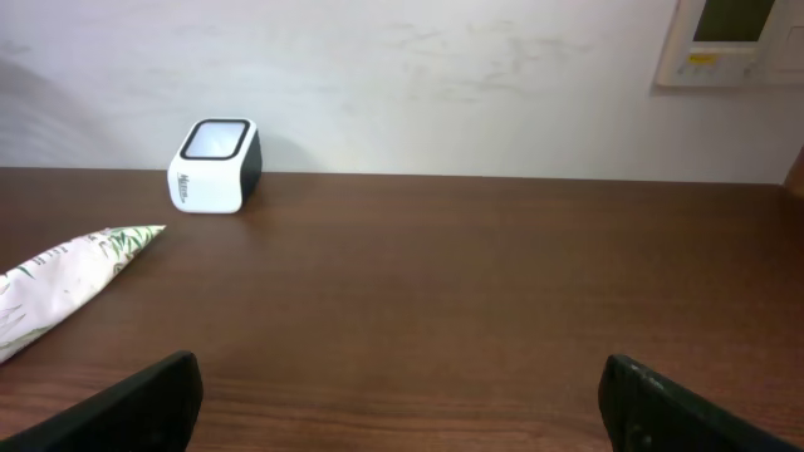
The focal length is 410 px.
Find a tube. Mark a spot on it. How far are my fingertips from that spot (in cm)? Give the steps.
Where the fingertips would meet: at (397, 374), depth ≈ 9.5 cm
Tube: at (63, 283), depth ≈ 34.5 cm
Forward = object depth − fingertip depth = 34.5 − 9.5 = 25.0 cm
Right of the fingertips ≈ -28.6 cm
Down from the fingertips ≈ 1.5 cm
Straight-line distance = √(forward² + right² + down²) = √(25.0² + (-28.6)² + 1.5²) = 38.0 cm
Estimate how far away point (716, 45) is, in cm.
51.8
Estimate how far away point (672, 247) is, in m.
0.458
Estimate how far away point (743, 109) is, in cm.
56.5
